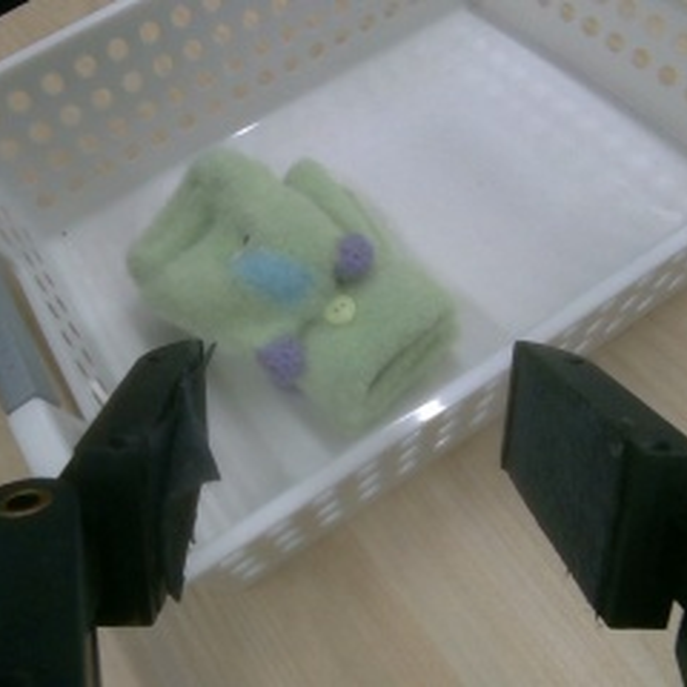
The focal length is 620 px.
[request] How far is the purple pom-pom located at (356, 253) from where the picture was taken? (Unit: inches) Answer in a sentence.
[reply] The purple pom-pom located at (356, 253) is at a depth of 8.5 in.
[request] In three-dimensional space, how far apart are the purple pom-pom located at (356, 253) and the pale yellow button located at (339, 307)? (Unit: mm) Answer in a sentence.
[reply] The 3D distance between the purple pom-pom located at (356, 253) and the pale yellow button located at (339, 307) comes to 20 mm.
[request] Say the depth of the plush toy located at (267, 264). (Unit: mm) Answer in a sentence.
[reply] Along the camera's viewing axis, the plush toy located at (267, 264) is 210 mm out.
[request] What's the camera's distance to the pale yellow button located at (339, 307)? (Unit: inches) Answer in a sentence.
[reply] The distance between the lens and the pale yellow button located at (339, 307) is 8.6 in.
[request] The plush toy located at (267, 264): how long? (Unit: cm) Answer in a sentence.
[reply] The longest measurement of the plush toy located at (267, 264) is around 11.6 cm.
